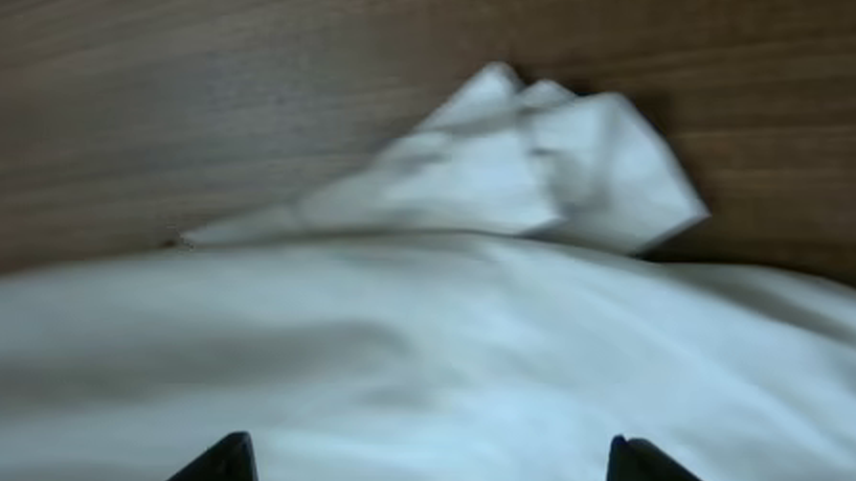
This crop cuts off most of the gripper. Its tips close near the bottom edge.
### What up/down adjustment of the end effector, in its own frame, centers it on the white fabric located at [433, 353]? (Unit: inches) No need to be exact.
The TCP, moving up or down in the gripper frame to center on the white fabric located at [433, 353], needs to go 3 inches down.

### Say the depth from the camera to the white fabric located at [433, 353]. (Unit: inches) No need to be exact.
The camera sees the white fabric located at [433, 353] at a depth of 10 inches.

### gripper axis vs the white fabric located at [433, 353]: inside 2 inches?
no

